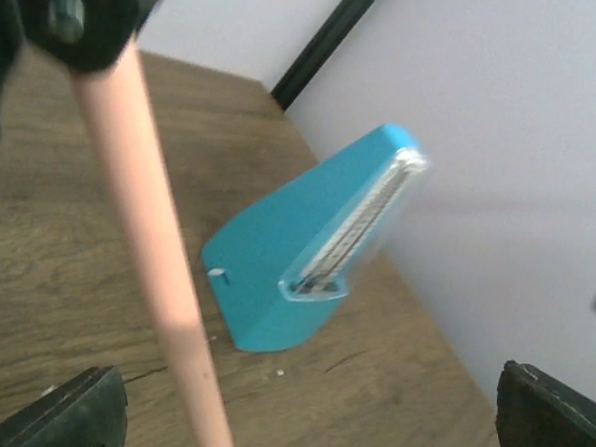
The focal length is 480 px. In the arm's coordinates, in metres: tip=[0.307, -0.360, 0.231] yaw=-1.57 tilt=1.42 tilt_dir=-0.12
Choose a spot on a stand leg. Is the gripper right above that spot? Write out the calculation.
Stand leg: at (111, 97)
Spot straight below the gripper: below the image
Offset right in the image ~ -0.061 m
Offset up in the image ~ 0.029 m
Image right, in the arm's axes = (cos(yaw), sin(yaw)) = (cos(-1.57), sin(-1.57)) = (0.001, -1.000)
Image up, in the arm's axes = (-sin(yaw), cos(yaw)) = (1.000, 0.001)
Move = offset right * image right + offset up * image up = -0.061 * (0.001, -1.000) + 0.029 * (1.000, 0.001) = (0.029, 0.061) m
Target = tip + move = (0.307, -0.360) + (0.029, 0.061) = (0.336, -0.299) m
Distance to move = sqrt(0.029**2 + 0.061**2) = 0.068 m
Lined up (within 0.02 m)? 0.068 >= 0.02, so no
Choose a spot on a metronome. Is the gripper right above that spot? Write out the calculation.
Metronome: at (283, 262)
Spot straight below the gripper: below the image
Offset right in the image ~ 0.081 m
Offset up in the image ~ 0.218 m
Image right, in the arm's axes = (cos(yaw), sin(yaw)) = (cos(-1.57), sin(-1.57)) = (0.001, -1.000)
Image up, in the arm's axes = (-sin(yaw), cos(yaw)) = (1.000, 0.001)
Move = offset right * image right + offset up * image up = 0.081 * (0.001, -1.000) + 0.218 * (1.000, 0.001) = (0.218, -0.081) m
Target = tip + move = (0.307, -0.360) + (0.218, -0.081) = (0.525, -0.441) m
Distance to move = sqrt(0.218**2 + (-0.081)**2) = 0.233 m
Lined up (within 0.02 m)? 0.233 >= 0.02, so no
